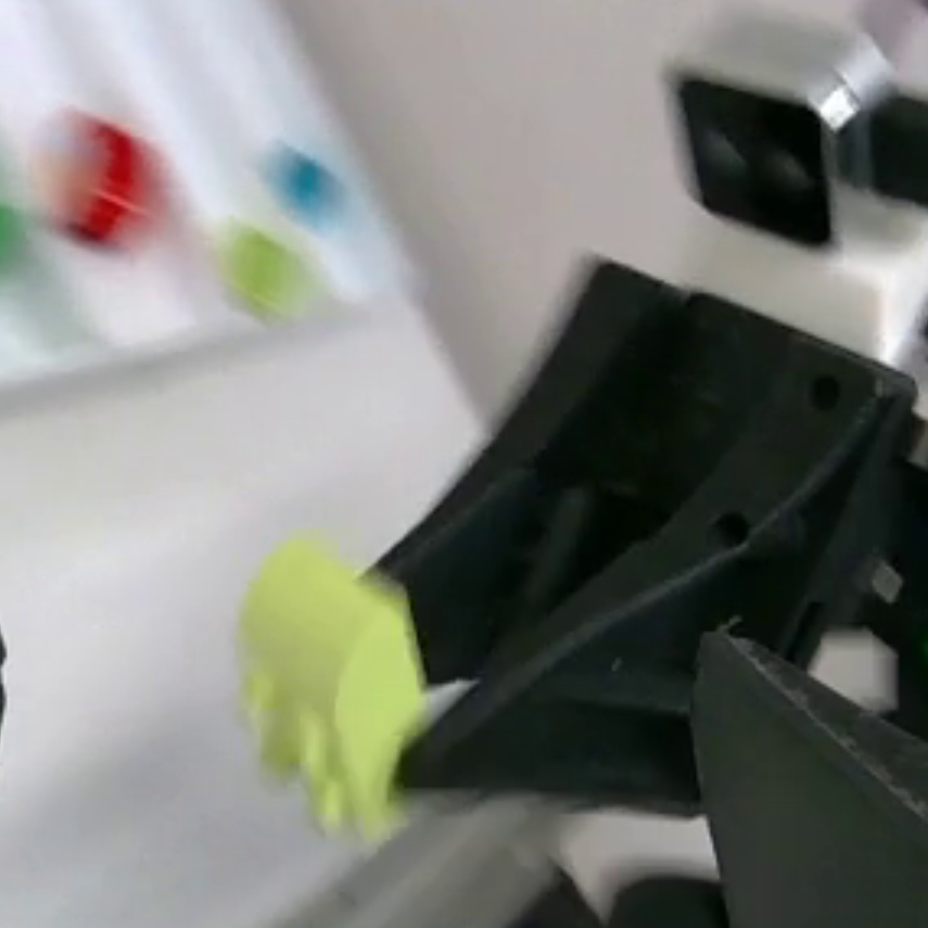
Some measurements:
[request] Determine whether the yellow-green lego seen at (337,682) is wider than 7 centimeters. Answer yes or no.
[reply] no
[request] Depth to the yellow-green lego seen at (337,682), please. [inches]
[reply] 8.3 inches
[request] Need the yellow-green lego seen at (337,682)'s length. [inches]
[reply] 2.0 inches
